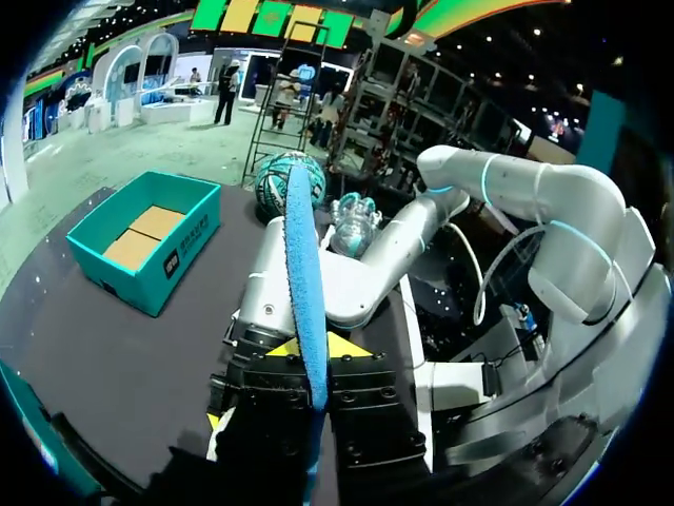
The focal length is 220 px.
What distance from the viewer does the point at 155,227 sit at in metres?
0.530

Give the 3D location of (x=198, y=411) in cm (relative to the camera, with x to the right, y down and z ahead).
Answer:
(-23.1, 28.1, 26.6)

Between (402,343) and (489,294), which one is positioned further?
(489,294)

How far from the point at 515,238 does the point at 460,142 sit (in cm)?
210.0

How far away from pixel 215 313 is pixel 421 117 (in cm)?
223.3

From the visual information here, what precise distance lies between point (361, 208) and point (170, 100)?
591.6 cm

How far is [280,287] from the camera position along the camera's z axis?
0.313 m

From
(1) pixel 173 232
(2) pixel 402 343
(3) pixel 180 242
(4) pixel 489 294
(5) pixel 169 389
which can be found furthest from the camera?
(4) pixel 489 294

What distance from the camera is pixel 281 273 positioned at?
32.1 cm

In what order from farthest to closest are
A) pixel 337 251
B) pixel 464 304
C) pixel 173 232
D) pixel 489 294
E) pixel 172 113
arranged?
pixel 172 113
pixel 464 304
pixel 489 294
pixel 337 251
pixel 173 232

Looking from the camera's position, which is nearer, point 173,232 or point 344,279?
point 344,279

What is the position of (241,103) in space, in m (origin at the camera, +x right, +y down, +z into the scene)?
(-2.594, -4.379, 5.149)

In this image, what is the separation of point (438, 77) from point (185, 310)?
239.6 centimetres

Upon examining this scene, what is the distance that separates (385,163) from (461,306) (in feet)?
5.190

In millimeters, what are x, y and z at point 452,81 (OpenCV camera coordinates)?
(1153, -1601, 1389)

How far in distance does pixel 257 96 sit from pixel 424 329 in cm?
685.2

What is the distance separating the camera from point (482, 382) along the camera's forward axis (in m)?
0.712

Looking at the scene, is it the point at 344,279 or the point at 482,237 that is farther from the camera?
the point at 482,237

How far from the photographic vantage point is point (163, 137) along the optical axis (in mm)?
2878

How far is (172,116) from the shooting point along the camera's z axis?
3400 mm

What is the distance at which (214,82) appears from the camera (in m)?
4.030

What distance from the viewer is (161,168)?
212.6cm

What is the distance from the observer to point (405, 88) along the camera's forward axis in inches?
59.81
